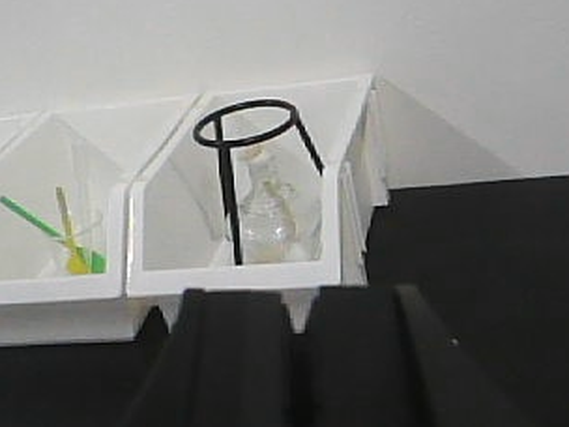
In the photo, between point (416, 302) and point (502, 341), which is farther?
point (502, 341)

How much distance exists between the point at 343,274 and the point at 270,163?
125mm

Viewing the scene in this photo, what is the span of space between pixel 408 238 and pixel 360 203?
0.196ft

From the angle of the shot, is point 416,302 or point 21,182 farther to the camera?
point 21,182

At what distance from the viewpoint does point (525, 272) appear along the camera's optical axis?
68.0cm

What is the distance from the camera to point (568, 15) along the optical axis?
727 millimetres

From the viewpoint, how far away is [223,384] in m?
0.097

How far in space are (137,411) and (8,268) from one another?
0.702 metres

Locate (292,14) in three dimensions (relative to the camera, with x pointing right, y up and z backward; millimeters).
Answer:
(8, 170, -776)

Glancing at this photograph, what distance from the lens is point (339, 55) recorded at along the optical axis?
785mm

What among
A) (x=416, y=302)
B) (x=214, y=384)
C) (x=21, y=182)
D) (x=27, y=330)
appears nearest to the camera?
(x=214, y=384)

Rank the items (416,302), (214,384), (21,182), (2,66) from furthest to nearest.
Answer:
(2,66) → (21,182) → (416,302) → (214,384)

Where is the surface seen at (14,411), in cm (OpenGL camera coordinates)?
(-18.6, -13.5, -66.2)

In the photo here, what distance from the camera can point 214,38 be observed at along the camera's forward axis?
0.802 metres

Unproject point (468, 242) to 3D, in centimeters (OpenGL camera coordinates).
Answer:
(14.6, -2.3, -73.1)

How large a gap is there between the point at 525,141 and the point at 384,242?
0.505 ft

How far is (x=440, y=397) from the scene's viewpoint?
0.093 meters

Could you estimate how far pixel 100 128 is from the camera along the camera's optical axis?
85.9cm

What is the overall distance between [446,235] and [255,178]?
0.165 metres

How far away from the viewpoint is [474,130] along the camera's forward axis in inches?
31.21

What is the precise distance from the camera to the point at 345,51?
782 millimetres

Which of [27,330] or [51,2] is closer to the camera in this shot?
[27,330]

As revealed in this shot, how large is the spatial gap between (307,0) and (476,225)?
0.765 feet
